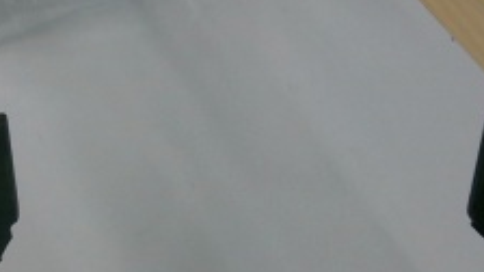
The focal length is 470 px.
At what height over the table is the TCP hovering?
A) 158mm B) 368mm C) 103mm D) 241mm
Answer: A)
